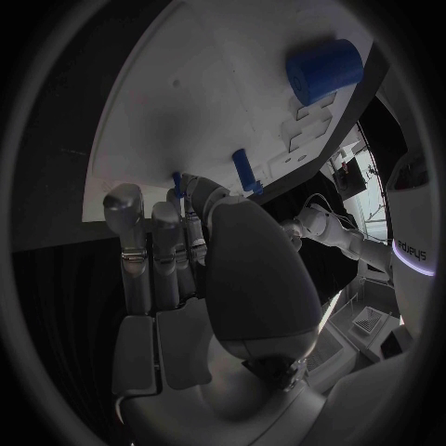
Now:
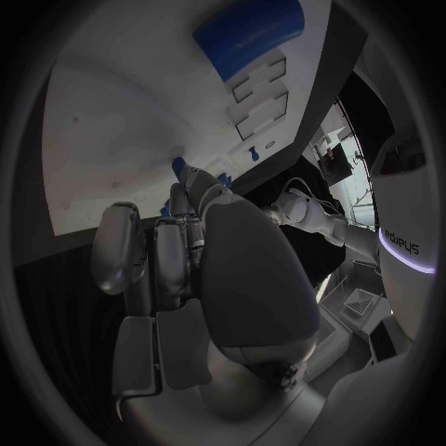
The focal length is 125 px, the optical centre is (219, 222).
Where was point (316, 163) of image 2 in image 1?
[331, 176]
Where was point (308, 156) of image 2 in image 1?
[323, 170]
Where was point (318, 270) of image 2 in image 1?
[330, 286]
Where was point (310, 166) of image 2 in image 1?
[325, 180]
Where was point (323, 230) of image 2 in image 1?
[341, 244]
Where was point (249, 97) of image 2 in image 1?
[305, 117]
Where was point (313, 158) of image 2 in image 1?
[328, 171]
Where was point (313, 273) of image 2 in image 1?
[325, 289]
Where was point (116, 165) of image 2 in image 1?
[185, 153]
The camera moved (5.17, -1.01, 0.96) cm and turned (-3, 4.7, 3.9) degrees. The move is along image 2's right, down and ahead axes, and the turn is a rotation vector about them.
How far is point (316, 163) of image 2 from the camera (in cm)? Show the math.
Match in image 1: (331, 176)
Lens distortion: too large to triangulate
Depth by eye ~ 129.7 cm
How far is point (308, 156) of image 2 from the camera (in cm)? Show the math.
Match in image 1: (323, 170)
Lens distortion: too large to triangulate
Depth by eye ~ 130.0 cm
